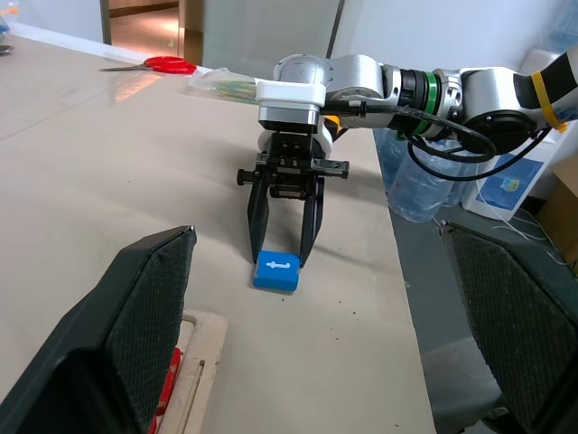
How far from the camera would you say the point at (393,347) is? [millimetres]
About 231 mm.
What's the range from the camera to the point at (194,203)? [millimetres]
About 313 mm.
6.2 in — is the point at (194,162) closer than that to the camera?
No.
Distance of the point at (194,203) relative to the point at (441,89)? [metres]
About 0.256 m.
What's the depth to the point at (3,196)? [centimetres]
About 26.9 cm.
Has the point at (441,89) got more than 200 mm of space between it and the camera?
Yes.
